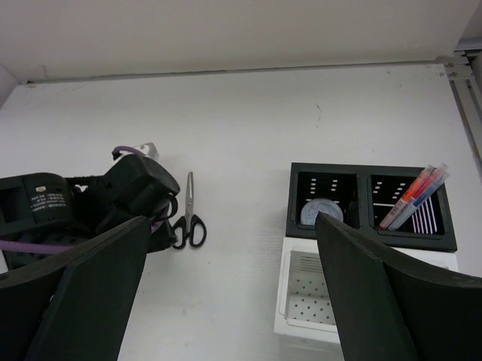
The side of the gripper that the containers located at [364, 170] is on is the right.
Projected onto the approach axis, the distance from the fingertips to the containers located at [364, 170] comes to 17.8 centimetres.
